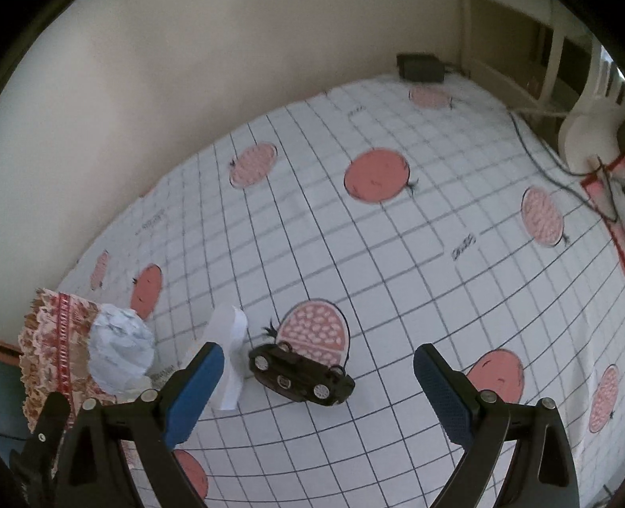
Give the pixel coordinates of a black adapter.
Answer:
(420, 68)

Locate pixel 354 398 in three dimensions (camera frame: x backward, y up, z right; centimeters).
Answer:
(-15.0, -10.2, 3.0)

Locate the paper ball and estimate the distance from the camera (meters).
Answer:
(122,352), 0.145 meters

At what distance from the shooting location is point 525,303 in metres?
0.14

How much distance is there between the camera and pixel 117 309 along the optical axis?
175 millimetres

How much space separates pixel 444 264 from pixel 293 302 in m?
0.12

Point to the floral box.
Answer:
(58, 352)

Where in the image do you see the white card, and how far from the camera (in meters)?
(231,352), 0.170 meters

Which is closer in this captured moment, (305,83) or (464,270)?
(464,270)

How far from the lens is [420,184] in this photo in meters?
0.21

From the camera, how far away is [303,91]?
13.90 inches

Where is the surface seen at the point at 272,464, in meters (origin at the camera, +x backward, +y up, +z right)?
(-0.139, -0.166, -0.033)

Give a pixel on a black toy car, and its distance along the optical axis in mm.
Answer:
(300, 372), 139 mm

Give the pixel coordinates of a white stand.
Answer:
[586, 126]

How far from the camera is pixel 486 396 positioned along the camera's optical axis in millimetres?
56

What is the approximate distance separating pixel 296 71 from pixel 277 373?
1.356 ft

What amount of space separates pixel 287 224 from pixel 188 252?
118mm

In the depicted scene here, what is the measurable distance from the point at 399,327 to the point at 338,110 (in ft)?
0.89

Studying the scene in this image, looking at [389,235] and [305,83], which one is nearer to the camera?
[389,235]

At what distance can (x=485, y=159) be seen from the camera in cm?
20.1

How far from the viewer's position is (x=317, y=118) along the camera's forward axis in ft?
0.93

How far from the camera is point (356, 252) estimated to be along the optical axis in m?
0.20

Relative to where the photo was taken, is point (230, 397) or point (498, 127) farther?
point (498, 127)
